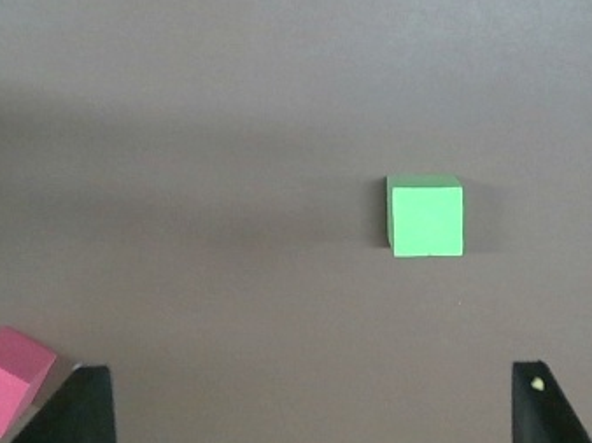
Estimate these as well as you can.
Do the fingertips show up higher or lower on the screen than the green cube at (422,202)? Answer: lower
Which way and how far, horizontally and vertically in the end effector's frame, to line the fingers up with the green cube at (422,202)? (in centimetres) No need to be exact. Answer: 7 to the right / 5 down
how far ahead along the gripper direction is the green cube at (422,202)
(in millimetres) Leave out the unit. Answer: 399
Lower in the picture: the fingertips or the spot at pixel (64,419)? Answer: the spot at pixel (64,419)
